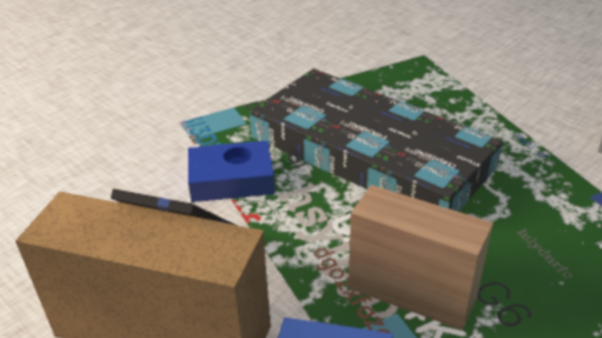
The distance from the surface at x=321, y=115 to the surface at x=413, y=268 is 7 in.
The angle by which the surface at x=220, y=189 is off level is 90°.
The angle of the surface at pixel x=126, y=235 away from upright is 90°.
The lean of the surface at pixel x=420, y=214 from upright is 90°.
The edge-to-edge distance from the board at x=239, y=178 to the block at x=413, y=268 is 4 in.
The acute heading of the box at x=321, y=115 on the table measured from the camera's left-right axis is 38°.
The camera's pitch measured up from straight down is 52°.
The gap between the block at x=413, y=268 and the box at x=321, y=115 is 2 in.
